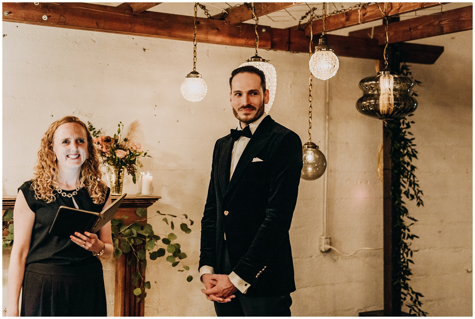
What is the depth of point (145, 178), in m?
3.027
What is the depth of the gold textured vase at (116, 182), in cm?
288.7
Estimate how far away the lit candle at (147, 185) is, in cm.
301.4
